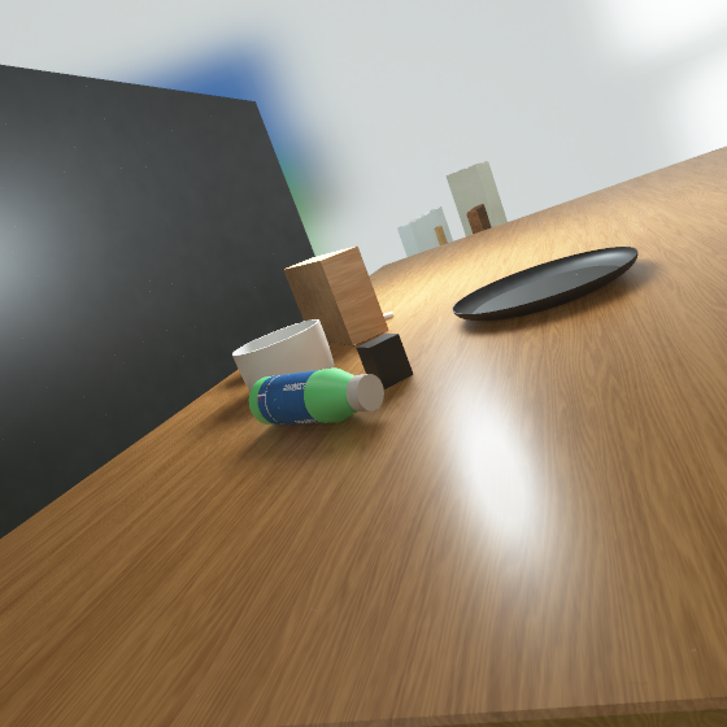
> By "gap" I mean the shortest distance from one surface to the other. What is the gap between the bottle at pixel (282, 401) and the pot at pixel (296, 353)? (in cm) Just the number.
10.1
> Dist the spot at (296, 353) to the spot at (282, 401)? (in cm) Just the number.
17.6
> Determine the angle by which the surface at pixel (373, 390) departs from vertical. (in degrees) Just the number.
0
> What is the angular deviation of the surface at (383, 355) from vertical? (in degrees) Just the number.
0
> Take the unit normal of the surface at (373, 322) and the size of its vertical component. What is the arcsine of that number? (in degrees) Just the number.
0
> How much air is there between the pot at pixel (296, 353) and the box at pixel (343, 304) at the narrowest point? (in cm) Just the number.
5.1
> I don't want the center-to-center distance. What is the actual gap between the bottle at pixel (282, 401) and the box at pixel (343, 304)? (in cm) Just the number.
23.8
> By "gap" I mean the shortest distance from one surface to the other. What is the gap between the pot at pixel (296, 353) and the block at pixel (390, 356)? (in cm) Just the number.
13.9
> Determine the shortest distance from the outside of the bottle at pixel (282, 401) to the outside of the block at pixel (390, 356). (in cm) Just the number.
3.9
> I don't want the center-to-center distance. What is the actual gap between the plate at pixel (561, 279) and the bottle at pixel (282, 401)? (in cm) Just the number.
18.1
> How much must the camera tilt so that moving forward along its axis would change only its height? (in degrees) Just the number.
78
